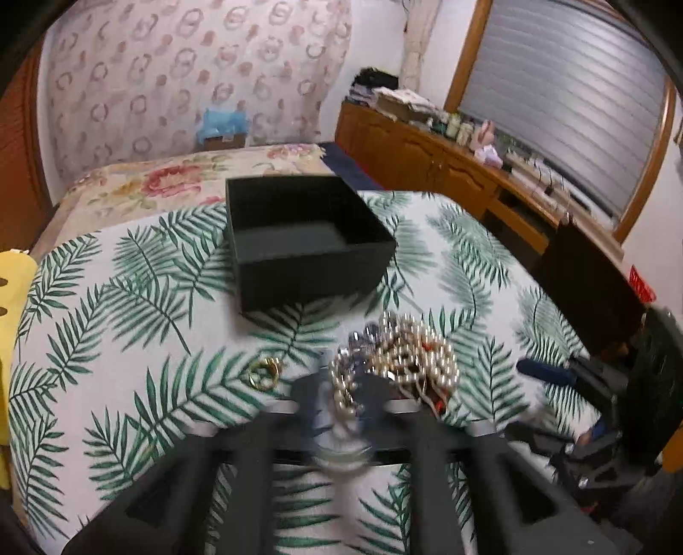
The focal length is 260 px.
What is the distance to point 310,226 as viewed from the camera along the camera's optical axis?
0.967 feet

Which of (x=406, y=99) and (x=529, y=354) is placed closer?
(x=529, y=354)

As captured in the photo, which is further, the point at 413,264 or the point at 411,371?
the point at 413,264

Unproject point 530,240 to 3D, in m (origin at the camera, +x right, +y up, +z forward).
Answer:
(0.902, 0.241, 1.001)

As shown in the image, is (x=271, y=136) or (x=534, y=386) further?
(x=271, y=136)

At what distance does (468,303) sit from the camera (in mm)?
270

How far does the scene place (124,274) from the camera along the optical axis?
0.629 feet

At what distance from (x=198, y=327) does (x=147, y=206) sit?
0.83 m

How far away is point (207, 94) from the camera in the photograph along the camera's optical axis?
128.5cm

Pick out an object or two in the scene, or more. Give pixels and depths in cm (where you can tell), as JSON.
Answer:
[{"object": "floral bed", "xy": [171, 184], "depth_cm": 82.0}, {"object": "wooden cabinet", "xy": [448, 171], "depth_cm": 128.0}, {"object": "open black box", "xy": [305, 239], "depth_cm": 27.7}, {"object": "gold ring", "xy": [265, 374]}]

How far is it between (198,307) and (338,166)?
117.3cm

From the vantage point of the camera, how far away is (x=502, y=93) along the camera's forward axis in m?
1.14

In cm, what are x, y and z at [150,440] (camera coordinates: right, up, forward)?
(-12.3, -9.7, 11.5)

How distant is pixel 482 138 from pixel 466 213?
4.145 feet

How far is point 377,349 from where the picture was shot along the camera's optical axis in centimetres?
16.7

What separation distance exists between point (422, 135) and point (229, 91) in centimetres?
139.1

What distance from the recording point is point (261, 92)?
4.839 feet

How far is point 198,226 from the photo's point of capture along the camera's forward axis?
0.846ft
